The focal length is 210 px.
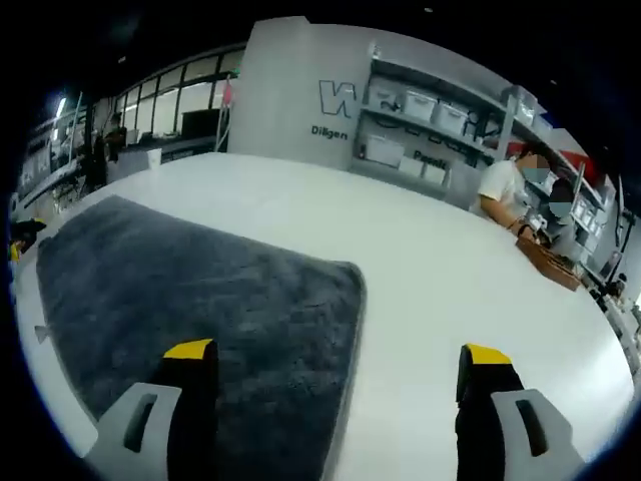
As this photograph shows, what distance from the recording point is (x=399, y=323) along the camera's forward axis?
231 mm

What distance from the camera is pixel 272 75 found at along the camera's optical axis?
1.920 m

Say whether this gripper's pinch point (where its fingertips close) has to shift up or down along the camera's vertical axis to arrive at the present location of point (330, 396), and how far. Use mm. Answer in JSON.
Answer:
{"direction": "down", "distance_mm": 61}

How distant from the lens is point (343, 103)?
2.118 metres

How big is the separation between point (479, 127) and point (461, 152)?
18.28 inches

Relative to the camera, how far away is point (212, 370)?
0.081 m

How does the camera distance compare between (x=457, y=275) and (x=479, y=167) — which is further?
(x=479, y=167)

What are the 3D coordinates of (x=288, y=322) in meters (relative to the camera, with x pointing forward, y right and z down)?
(0.198, -0.042, 0.071)

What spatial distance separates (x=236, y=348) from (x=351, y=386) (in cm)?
10.4

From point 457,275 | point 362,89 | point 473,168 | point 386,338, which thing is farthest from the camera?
point 362,89

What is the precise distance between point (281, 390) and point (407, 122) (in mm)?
2638

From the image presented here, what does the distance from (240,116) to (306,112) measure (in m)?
0.872

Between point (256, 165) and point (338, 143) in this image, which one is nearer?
point (256, 165)

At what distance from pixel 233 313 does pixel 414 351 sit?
19.2cm

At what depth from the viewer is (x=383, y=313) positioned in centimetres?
24.1

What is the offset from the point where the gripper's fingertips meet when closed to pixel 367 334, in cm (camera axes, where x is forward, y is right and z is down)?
(8.3, 2.6, 3.4)

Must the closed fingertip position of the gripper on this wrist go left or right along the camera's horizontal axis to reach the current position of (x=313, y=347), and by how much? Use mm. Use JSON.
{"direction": "left", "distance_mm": 27}

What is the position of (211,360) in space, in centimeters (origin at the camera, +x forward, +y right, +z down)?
(8.4, -6.1, 5.6)

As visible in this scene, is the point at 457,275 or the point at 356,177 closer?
the point at 457,275

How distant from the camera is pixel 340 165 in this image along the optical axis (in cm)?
250.9

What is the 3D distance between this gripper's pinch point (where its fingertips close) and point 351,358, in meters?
0.067

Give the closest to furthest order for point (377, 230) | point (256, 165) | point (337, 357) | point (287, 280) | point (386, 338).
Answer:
point (337, 357)
point (386, 338)
point (287, 280)
point (377, 230)
point (256, 165)

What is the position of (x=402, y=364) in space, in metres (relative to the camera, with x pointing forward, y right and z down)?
(0.181, 0.070, 0.114)

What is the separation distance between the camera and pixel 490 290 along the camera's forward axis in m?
0.328

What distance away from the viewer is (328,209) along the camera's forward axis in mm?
492

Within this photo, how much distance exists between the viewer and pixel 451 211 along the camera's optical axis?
0.795m

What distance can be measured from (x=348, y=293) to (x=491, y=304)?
0.271 metres
